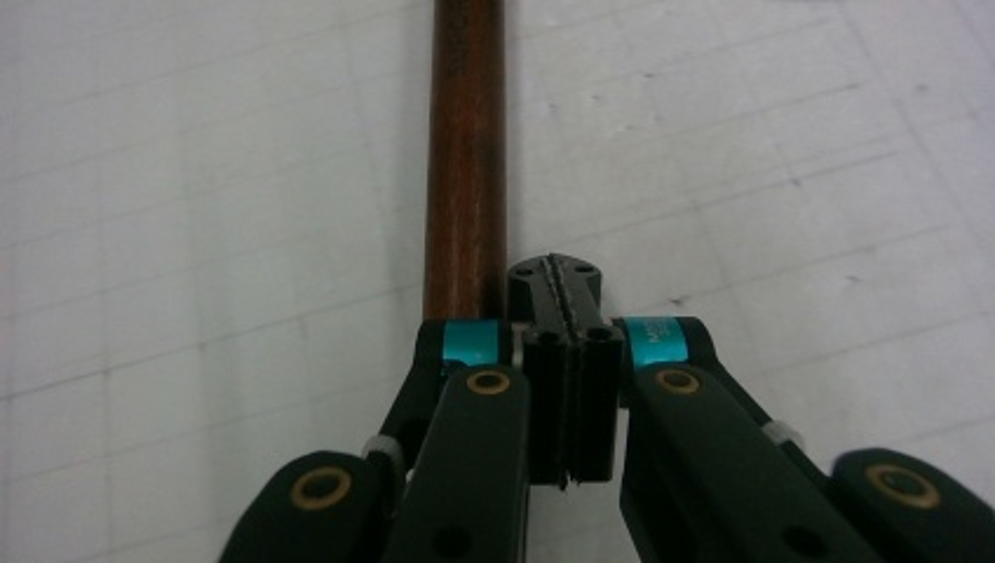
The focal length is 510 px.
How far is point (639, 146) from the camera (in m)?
0.12
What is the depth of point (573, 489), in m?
0.10
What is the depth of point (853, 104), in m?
0.12
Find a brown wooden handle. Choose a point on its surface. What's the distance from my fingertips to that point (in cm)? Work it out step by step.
Where the fingertips would meet: pixel (537, 310), depth ≈ 11.2 cm
Brown wooden handle: pixel (465, 228), depth ≈ 9.2 cm
Forward = object depth - fingertip depth = 9.2 - 11.2 = -2.0 cm
Right of the fingertips ≈ -1.4 cm
Down from the fingertips ≈ -1.6 cm
Distance = sqrt(forward^2 + right^2 + down^2) = sqrt((-2.0)^2 + (-1.4)^2 + (-1.6)^2) = 2.9 cm
